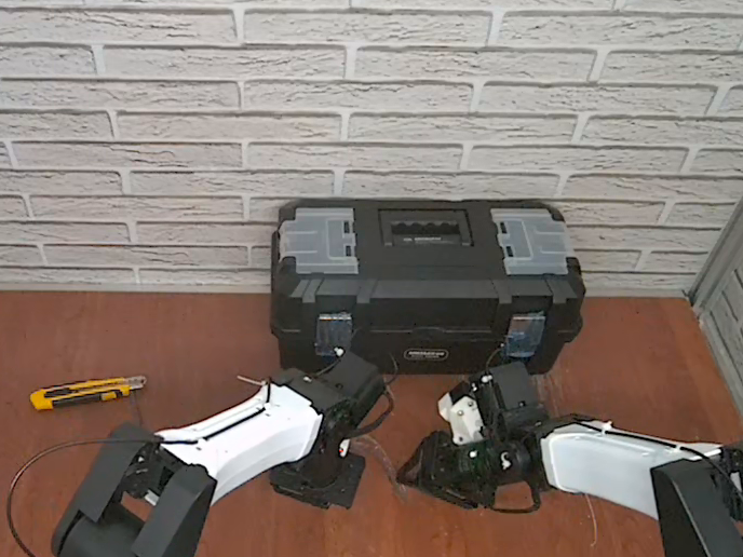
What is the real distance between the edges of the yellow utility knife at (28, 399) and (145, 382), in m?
0.162
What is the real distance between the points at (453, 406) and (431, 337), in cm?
11.7
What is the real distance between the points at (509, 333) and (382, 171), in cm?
29.0
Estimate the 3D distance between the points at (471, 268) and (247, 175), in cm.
34.0
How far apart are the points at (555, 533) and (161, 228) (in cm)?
70.3
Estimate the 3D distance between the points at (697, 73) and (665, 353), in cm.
39.6
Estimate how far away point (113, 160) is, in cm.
108.8
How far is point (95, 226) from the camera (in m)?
1.172
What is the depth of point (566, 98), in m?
1.016
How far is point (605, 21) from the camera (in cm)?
93.7
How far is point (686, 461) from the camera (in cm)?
57.5
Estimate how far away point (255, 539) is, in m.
0.961
